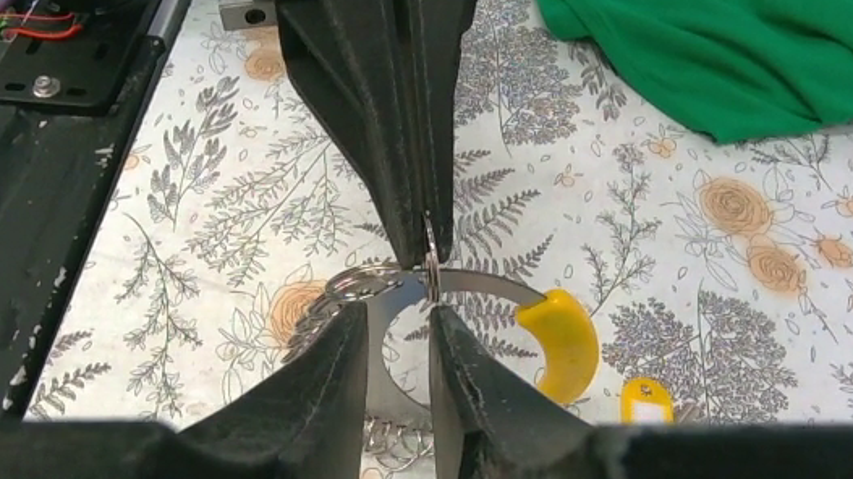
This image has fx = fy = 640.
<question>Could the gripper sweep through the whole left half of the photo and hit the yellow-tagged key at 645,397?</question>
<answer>No</answer>
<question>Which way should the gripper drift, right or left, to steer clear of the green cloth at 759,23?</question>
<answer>Left</answer>
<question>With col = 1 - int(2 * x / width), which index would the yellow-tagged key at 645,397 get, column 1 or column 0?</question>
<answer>Column 0</answer>
